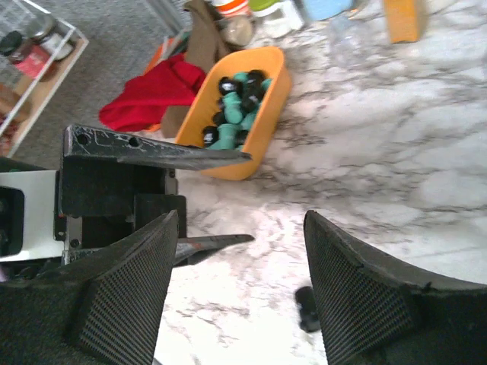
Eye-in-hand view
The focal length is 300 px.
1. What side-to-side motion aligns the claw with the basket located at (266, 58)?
right by 4.3 centimetres
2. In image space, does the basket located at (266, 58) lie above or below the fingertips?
above
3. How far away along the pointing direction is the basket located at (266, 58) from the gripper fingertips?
41.9 centimetres
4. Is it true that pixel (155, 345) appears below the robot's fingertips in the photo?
yes
